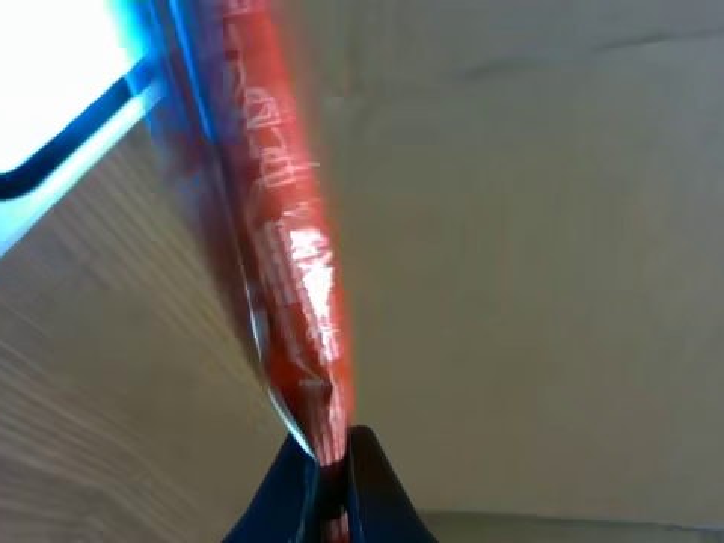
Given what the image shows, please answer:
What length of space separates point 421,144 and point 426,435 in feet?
1.14

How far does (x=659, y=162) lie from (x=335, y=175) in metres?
0.17

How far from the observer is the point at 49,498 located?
17.9 centimetres

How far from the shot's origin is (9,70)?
10.2 cm

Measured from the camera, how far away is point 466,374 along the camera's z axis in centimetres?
41.4

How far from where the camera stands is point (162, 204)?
0.850 feet

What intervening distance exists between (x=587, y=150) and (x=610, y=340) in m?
0.17

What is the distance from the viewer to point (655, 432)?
17.99 inches

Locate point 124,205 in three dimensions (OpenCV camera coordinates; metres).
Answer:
(-0.115, -0.032, 0.231)

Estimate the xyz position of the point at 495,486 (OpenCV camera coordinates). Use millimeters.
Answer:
(161, 260, 598)

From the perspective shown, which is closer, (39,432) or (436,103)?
(39,432)

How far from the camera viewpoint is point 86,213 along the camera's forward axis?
208mm

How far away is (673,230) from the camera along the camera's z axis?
0.921 ft

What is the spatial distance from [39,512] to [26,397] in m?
0.04

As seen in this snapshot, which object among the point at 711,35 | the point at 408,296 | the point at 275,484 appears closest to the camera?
the point at 275,484

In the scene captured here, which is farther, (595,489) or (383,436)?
(595,489)

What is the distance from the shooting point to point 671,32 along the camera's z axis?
0.669 ft

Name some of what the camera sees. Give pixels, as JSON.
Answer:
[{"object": "red packet", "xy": [291, 272]}]
